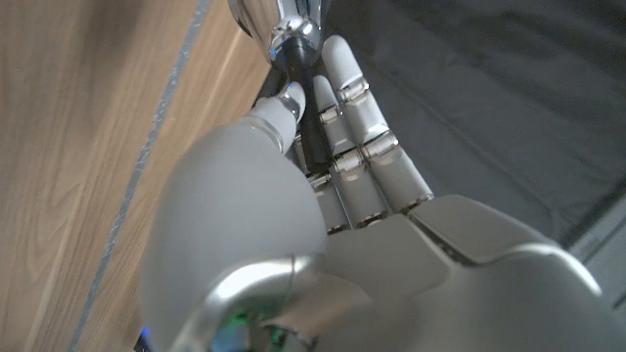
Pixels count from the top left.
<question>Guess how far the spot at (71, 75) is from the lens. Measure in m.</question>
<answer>Depth: 0.234 m.</answer>
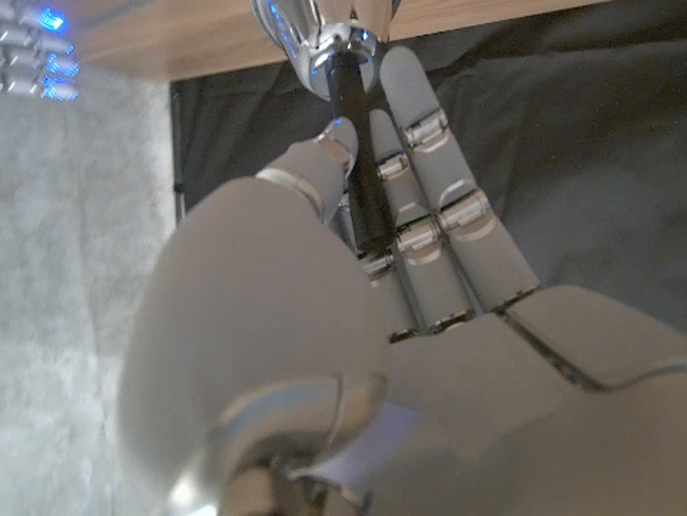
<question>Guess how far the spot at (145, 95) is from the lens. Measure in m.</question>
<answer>Depth: 0.906 m.</answer>
